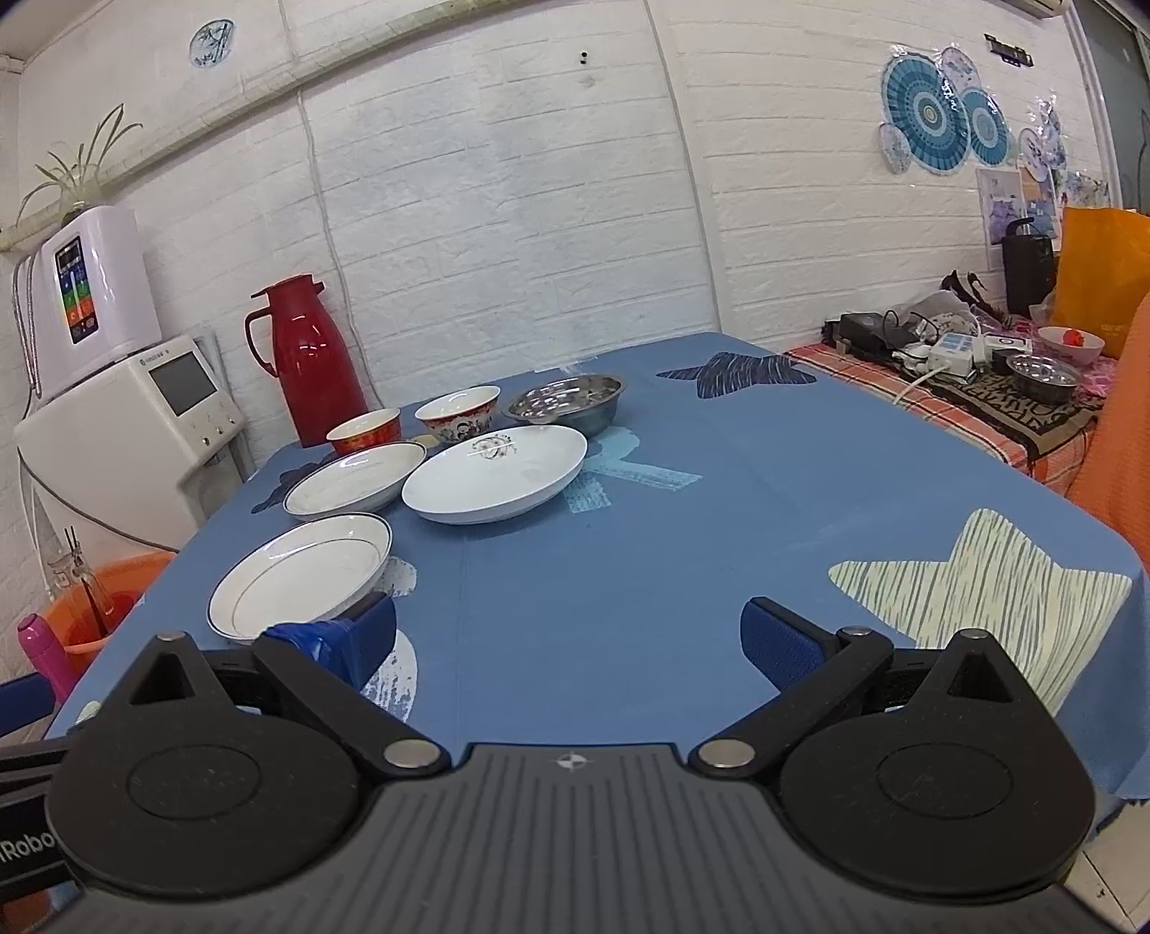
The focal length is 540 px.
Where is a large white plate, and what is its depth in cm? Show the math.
Pixel: (497, 475)
Opposite edges: (403, 499), (585, 453)
Span in the image = √((585 - 403)² + (499 - 453)²) = 188 px
True span ≈ 17.2 cm
Distance = focal length · true span / span in the image = 540 · 17.2 / 188 = 49.4 cm
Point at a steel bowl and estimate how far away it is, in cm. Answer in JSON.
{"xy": [581, 413], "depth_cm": 54.4}
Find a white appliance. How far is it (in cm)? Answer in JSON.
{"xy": [134, 445], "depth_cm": 65.6}
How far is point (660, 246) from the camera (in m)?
0.92
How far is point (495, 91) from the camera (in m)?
0.77
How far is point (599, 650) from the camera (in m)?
0.29
